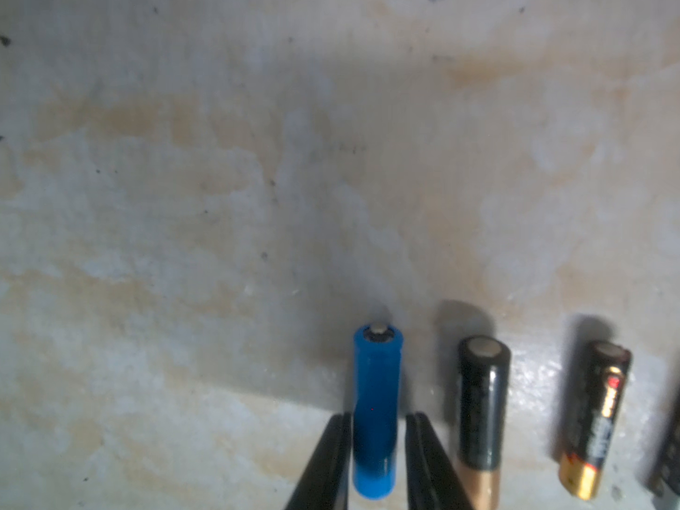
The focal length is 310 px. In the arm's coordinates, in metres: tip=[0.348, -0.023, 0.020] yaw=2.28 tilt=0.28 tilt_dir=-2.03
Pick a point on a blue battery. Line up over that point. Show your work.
Blue battery: pixel (378, 377)
Where the gripper would land: (386, 427)
Offset right in the picture ≈ -0.002 m
Offset up in the picture ≈ 0.020 m
Picture right, in the arm's axes = (cos(yaw), sin(yaw)) = (cos(2.28), sin(2.28)) = (-0.651, 0.759)
Picture up, in the arm's axes = (-sin(yaw), cos(yaw)) = (-0.759, -0.651)
Move = offset right × picture right + offset up × picture up = -0.002 × (-0.651, 0.759) + 0.020 × (-0.759, -0.651) = (-0.014, -0.015) m
Target = tip + move = (0.348, -0.023) + (-0.014, -0.015) = (0.334, -0.038) m
Length of the move = √((-0.014)² + (-0.015)²) = 0.021 m
Lined up to begin with (within 0.02 m)? 0.021 ≥ 0.02, so no
